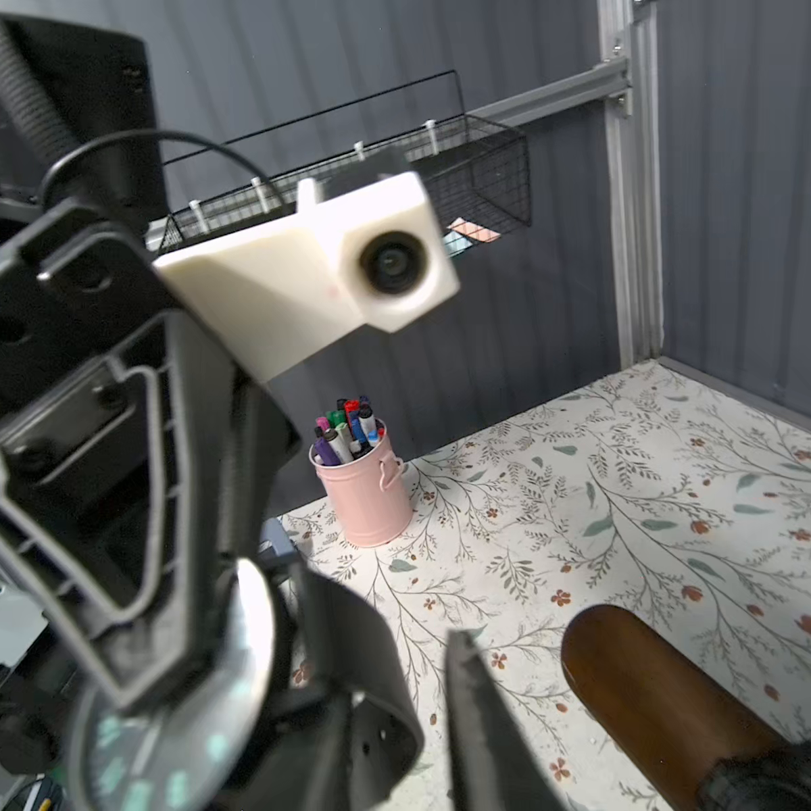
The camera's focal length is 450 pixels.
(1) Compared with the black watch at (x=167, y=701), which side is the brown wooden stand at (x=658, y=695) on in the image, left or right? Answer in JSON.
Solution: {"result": "right"}
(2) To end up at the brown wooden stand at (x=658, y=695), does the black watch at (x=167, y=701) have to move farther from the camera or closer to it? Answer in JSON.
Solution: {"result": "farther"}
